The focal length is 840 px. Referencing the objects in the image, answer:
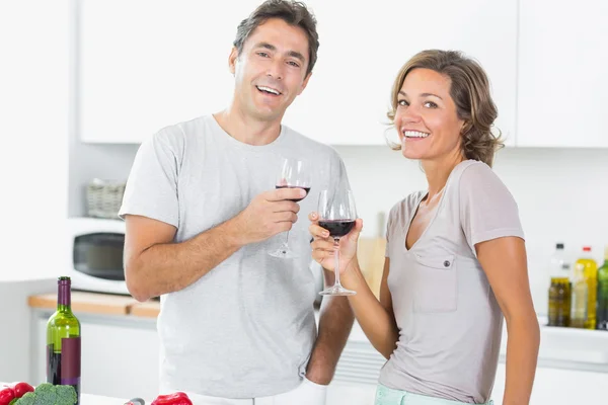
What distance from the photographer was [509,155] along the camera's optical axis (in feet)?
11.4

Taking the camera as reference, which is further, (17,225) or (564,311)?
(17,225)

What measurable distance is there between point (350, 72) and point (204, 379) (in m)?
1.78

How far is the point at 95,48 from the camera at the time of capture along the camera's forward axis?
3820 millimetres

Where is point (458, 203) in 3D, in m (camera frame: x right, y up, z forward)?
(0.32, 0.00, 1.74)

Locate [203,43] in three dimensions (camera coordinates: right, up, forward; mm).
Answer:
(-432, 684, 3598)

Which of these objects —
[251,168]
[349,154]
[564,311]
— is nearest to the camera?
[251,168]

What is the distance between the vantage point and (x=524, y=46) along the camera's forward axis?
3.11 metres

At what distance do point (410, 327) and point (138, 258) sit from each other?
620mm

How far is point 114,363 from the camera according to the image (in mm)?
3549

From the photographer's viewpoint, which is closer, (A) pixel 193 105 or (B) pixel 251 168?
(B) pixel 251 168

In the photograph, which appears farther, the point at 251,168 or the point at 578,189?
the point at 578,189

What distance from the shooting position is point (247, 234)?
177 cm

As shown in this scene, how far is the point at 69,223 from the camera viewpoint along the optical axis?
3.78m

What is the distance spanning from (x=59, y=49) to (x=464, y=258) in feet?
8.79

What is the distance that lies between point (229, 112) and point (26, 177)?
2179 millimetres

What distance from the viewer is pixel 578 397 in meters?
2.90

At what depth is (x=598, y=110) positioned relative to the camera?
304 centimetres

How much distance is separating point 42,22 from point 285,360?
8.35ft

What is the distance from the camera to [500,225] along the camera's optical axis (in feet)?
5.46

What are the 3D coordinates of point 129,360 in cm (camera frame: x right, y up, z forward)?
(-73, -66, 352)

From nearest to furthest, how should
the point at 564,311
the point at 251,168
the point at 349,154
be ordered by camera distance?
the point at 251,168, the point at 564,311, the point at 349,154

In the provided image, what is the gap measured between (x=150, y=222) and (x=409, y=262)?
583 mm
